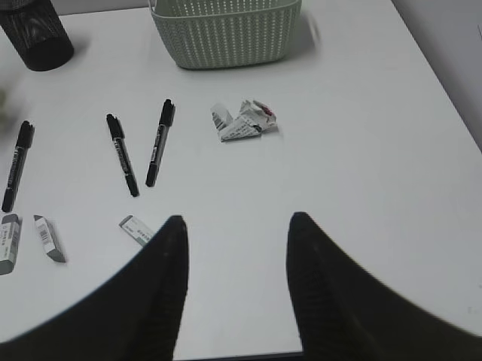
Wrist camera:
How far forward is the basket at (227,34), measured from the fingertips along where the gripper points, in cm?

That'd be 40.6 cm.

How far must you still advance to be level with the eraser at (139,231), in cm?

The eraser at (139,231): 21.0 cm.

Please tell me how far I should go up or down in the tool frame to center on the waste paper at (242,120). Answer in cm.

Move 5.8 cm down.

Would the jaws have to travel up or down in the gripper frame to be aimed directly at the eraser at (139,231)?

Move the gripper down.

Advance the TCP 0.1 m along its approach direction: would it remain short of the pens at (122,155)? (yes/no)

yes

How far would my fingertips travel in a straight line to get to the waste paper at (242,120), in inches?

About 12.9 in straight-line.

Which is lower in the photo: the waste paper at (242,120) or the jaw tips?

The jaw tips are lower in the photo.

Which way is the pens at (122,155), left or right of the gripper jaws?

Going by the photo, left.

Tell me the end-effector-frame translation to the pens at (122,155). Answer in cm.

Go 13.1 cm left, 9.4 cm down and 30.4 cm forward.

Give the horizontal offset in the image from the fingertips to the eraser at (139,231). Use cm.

9.5 cm left.

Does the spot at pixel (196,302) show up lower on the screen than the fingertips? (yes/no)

Yes.

